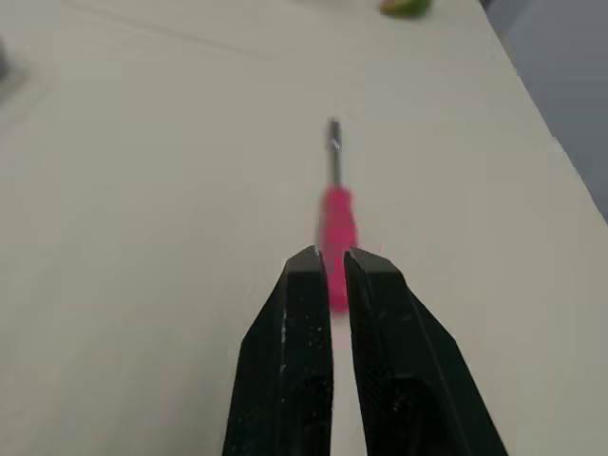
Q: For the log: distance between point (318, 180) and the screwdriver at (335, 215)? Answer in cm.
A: 4.2 centimetres
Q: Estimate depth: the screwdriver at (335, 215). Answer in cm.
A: 22.6 centimetres
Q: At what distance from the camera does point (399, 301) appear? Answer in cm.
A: 7.0 centimetres
